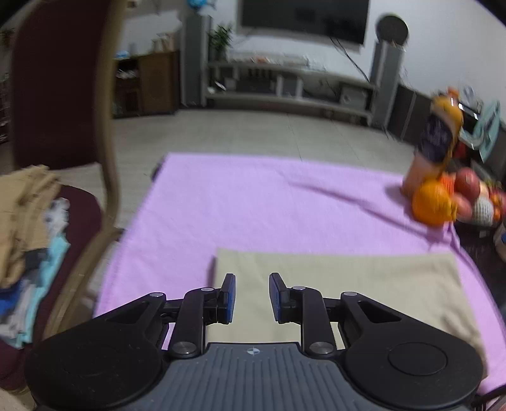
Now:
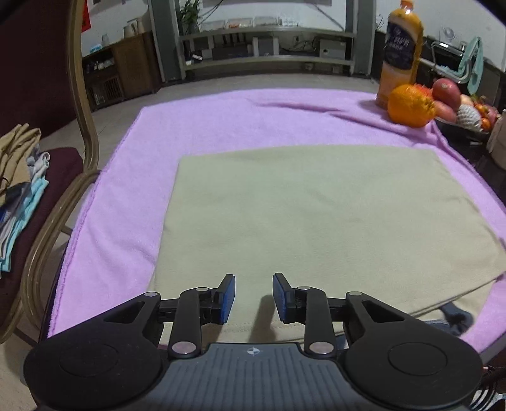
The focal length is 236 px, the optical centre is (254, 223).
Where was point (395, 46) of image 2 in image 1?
[433, 141]
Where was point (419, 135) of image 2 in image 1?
[436, 236]
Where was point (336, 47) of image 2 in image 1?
[357, 97]
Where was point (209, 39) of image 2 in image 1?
[234, 70]
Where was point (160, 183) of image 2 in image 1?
[193, 275]
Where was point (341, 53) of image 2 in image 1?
[361, 104]
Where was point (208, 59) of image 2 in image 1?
[231, 90]
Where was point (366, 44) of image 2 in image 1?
[386, 97]
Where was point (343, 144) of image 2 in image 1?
[370, 252]
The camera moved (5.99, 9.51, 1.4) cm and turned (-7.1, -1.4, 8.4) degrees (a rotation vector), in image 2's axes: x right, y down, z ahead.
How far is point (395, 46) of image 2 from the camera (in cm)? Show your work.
In image 1: (433, 141)
Lens distortion: too large to triangulate
Depth by eye ≈ 32.0 cm
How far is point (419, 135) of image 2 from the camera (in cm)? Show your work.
In image 1: (436, 236)
Lens distortion: too large to triangulate
Depth by eye ≈ 34.7 cm
